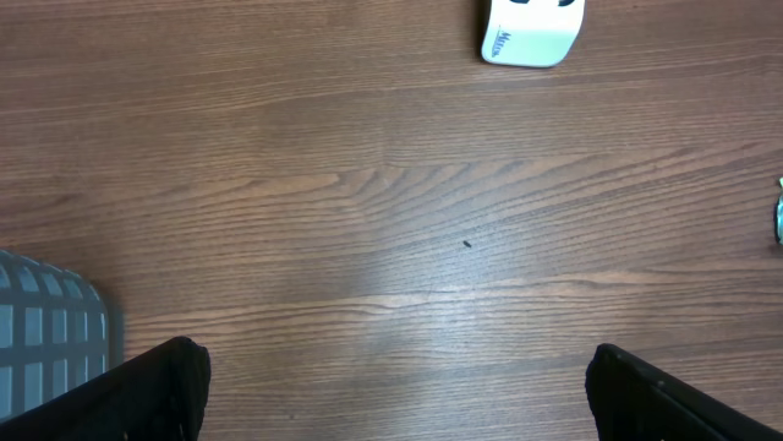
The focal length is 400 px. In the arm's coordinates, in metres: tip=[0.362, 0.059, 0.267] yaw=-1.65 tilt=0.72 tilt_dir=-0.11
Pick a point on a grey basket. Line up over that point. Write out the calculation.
Grey basket: at (55, 355)
Where the gripper would land: (382, 337)
Offset right in the image ≈ -0.208 m
Offset up in the image ≈ -0.010 m
Image right, in the arm's axes = (cos(yaw), sin(yaw)) = (cos(-1.65), sin(-1.65)) = (-0.079, -0.997)
Image up, in the arm's axes = (-sin(yaw), cos(yaw)) = (0.997, -0.079)
Move = offset right × image right + offset up × image up = -0.208 × (-0.079, -0.997) + (-0.010) × (0.997, -0.079) = (0.006, 0.208) m
Target = tip + move = (0.362, 0.059) + (0.006, 0.208) = (0.368, 0.267) m
Distance to move = √(0.006² + 0.208²) = 0.208 m
Already lined up (within 0.02 m)? 0.208 ≥ 0.02, so no
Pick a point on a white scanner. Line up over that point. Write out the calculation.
White scanner: at (534, 26)
Where the gripper would land: (382, 337)
Offset right in the image ≈ 0.141 m
Offset up in the image ≈ 0.290 m
Image right, in the arm's axes = (cos(yaw), sin(yaw)) = (cos(-1.65), sin(-1.65)) = (-0.079, -0.997)
Image up, in the arm's axes = (-sin(yaw), cos(yaw)) = (0.997, -0.079)
Move = offset right × image right + offset up × image up = 0.141 × (-0.079, -0.997) + 0.290 × (0.997, -0.079) = (0.278, -0.163) m
Target = tip + move = (0.362, 0.059) + (0.278, -0.163) = (0.640, -0.104) m
Distance to move = √(0.278² + (-0.163)²) = 0.322 m
Already lined up (within 0.02 m)? 0.322 ≥ 0.02, so no
